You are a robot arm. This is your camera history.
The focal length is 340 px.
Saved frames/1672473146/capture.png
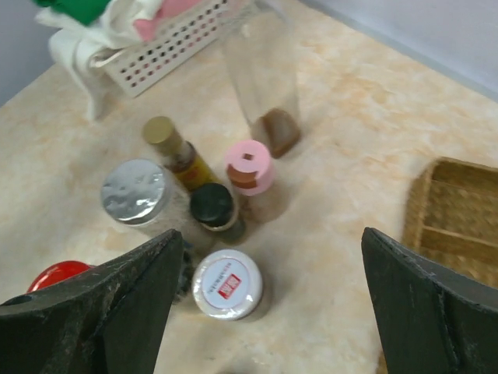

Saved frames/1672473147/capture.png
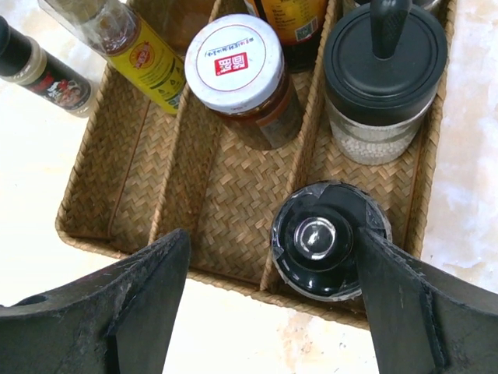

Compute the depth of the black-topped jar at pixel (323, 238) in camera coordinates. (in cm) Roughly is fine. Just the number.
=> 12
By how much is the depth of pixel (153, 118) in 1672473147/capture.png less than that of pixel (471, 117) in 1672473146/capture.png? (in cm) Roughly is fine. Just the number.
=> 8
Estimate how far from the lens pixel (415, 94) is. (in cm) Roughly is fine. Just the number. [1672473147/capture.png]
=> 16
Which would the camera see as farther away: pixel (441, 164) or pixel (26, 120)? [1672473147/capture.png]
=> pixel (26, 120)
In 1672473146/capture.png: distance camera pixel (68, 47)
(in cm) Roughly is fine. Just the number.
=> 44
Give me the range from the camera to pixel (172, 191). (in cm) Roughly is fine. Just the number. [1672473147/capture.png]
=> 25
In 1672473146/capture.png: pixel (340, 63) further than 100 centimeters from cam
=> Nope.
